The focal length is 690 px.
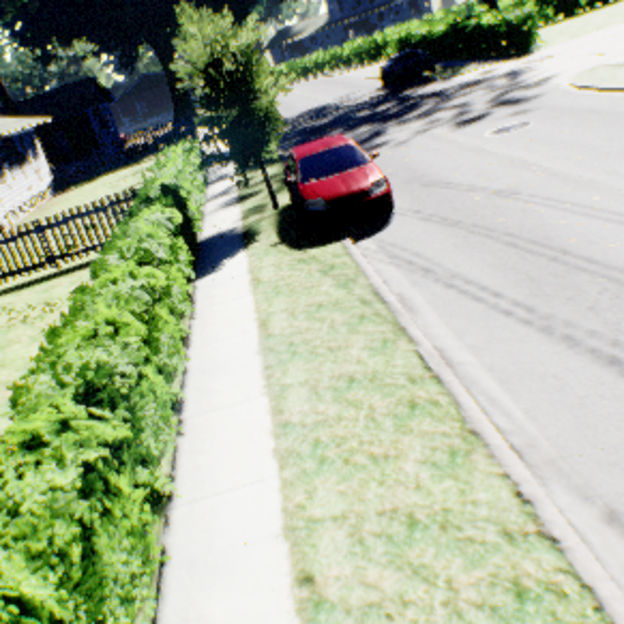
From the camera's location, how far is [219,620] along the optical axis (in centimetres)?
545

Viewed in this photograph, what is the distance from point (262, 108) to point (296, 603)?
13544 millimetres

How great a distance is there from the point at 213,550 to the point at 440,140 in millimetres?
16744

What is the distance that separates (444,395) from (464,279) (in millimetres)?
3385

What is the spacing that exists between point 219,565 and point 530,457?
288 centimetres

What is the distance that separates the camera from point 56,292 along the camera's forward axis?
681 inches

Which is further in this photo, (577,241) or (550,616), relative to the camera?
(577,241)

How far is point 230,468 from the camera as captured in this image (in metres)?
7.35

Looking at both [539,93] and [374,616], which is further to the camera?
[539,93]

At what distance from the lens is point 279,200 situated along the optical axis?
1908cm

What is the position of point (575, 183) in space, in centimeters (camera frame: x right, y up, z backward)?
(478, 244, -1313)

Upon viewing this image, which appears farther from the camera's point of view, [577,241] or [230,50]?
[230,50]

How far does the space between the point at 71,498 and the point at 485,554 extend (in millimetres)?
3024

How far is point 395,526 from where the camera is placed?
19.4ft

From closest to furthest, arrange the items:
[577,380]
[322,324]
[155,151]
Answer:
1. [577,380]
2. [322,324]
3. [155,151]

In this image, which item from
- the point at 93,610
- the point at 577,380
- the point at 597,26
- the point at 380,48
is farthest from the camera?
the point at 380,48

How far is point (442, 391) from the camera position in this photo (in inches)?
299

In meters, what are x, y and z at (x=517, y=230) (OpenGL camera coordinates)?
(3.34, 1.40, -11.73)

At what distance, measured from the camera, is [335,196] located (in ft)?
46.1

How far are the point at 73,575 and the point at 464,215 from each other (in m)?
10.4

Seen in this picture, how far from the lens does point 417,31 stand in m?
47.0

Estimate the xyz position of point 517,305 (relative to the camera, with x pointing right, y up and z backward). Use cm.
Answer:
(259, 13, -923)

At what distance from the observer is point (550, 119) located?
18859mm
